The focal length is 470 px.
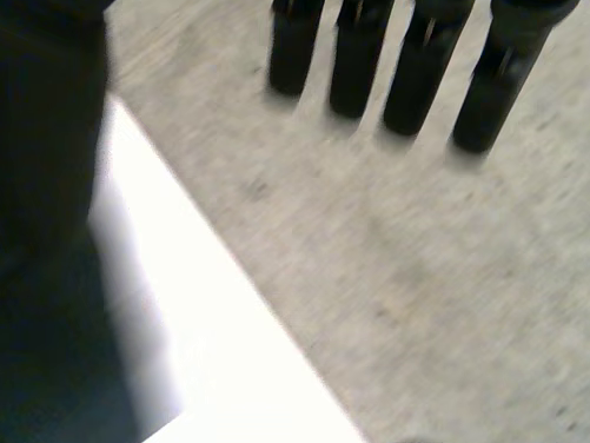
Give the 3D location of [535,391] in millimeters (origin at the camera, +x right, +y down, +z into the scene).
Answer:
(276, 196, 530)

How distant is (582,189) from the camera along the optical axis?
510 millimetres

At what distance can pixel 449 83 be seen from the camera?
0.52 metres

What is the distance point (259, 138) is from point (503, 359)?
14.94 inches

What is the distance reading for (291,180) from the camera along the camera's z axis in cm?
54.0

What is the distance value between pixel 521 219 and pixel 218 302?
34.5cm

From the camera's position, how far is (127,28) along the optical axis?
1.794ft

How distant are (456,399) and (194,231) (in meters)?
0.36

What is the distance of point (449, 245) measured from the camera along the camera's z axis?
1.733 feet

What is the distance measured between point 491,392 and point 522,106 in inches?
12.83

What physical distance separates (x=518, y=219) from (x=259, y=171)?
0.30 metres

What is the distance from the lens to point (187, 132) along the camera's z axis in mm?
548

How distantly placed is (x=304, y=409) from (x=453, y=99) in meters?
0.36

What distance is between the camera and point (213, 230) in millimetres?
551

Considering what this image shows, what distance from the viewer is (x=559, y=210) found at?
0.51 metres

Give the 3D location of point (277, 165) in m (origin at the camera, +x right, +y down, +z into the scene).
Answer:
(-0.021, -0.065, 0.541)

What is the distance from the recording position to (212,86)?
21.32 inches

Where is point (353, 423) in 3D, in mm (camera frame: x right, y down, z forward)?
(70, 242, 551)
